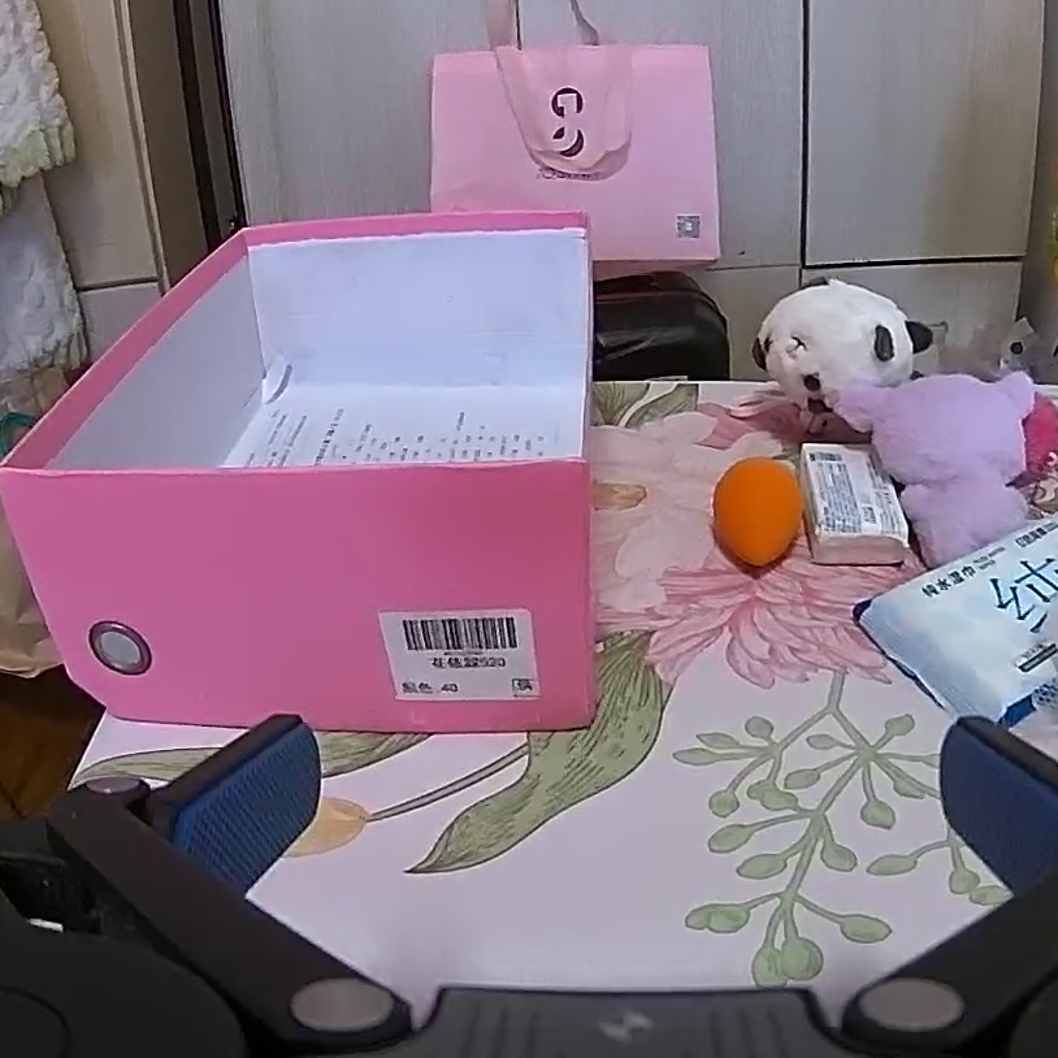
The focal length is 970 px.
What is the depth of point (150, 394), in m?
0.400
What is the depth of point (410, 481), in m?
0.276
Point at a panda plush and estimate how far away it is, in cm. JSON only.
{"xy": [836, 339], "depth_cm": 45.8}
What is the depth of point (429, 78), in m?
1.043
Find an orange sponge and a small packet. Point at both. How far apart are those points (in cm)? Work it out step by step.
Orange sponge: at (754, 508), depth ≈ 40.9 cm
Small packet: at (854, 504), depth ≈ 42.1 cm
Difference across the image ≈ 4.7 cm
Depth difference = 42.1 - 40.9 = 1.2 cm
Distance = √(difference across the image² + depth difference²) = √(4.7² + 1.2²) = 4.9 cm
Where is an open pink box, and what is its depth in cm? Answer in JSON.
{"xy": [348, 554], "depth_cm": 29.0}
